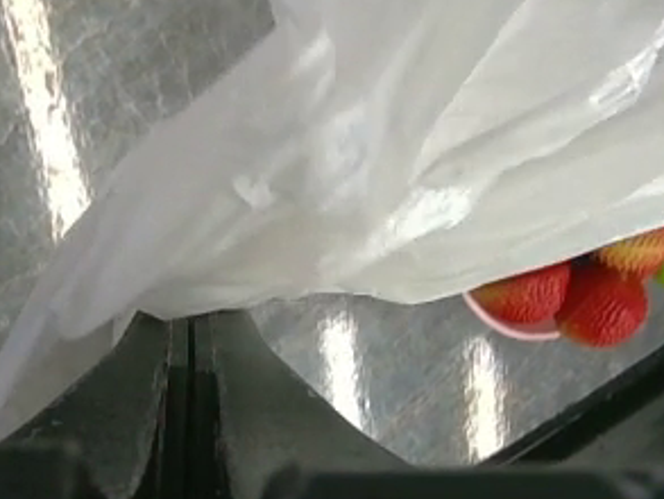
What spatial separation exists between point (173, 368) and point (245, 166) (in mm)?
34

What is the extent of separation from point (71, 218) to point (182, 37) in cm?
7.3

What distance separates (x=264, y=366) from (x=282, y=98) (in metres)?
0.04

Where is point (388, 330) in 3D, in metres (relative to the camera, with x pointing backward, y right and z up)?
(-0.419, 0.024, -0.036)

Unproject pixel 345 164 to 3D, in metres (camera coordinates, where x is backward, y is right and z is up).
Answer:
(-0.128, 0.002, 0.012)

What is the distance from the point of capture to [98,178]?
0.976 feet

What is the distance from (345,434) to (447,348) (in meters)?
0.37

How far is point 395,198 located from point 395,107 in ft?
0.04

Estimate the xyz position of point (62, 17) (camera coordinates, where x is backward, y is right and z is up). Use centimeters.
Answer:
(-26.9, -8.5, 7.4)

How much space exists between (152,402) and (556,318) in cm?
32.9

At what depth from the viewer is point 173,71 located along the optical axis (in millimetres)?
301

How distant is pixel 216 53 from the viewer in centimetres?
30.9

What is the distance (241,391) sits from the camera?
9.6cm

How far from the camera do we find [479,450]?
0.50 m

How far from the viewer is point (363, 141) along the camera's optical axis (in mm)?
129

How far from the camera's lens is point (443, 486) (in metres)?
0.04

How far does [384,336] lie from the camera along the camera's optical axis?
16.45 inches

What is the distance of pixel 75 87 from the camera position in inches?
11.05
